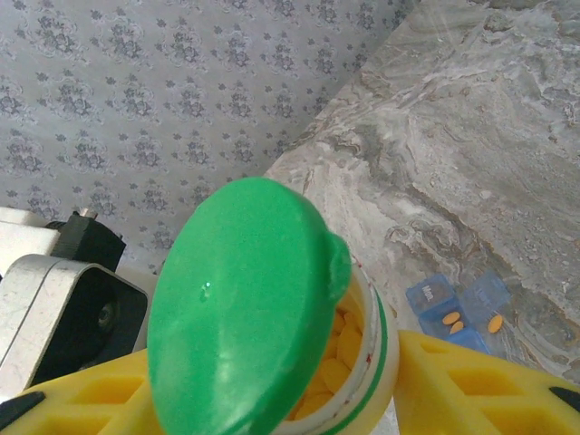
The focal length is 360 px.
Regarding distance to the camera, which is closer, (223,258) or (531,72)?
(223,258)

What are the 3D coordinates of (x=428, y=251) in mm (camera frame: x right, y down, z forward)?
(143, 35, 368)

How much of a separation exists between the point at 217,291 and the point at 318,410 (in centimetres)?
2.9

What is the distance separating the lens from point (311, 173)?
1.844ft

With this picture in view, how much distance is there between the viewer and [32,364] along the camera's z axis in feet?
0.28

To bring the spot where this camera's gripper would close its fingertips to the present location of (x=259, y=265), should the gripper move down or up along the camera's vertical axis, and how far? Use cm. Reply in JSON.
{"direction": "up", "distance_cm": 2.7}

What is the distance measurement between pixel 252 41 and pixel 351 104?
20.0 cm

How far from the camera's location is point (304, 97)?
2.260 feet

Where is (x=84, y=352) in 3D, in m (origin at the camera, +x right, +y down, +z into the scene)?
(-0.060, 0.039, 0.102)

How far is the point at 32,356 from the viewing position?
8.6 cm

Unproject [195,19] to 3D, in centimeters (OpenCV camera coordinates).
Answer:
(-14.9, -30.9, 54.7)

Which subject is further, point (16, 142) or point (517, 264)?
point (16, 142)

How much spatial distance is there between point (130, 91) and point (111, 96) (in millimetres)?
31

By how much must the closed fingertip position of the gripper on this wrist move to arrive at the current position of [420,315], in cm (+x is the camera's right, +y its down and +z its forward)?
(11.5, 5.2, 22.1)

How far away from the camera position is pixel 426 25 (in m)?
0.58

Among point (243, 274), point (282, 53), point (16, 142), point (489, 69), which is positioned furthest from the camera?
point (282, 53)

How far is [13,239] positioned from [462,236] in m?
0.36

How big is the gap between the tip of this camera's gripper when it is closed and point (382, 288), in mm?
304

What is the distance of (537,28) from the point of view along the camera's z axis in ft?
1.43

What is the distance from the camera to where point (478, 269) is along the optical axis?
1.075 feet

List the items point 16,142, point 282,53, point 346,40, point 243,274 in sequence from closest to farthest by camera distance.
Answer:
point 243,274 → point 16,142 → point 282,53 → point 346,40

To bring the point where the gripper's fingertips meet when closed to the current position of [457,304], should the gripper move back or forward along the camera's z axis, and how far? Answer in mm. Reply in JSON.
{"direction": "forward", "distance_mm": 211}

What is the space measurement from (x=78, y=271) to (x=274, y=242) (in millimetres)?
65

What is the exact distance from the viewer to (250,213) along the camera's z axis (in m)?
0.07

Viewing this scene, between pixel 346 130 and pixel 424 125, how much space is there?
13.4 cm

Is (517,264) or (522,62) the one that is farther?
(522,62)

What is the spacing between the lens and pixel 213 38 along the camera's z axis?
570mm
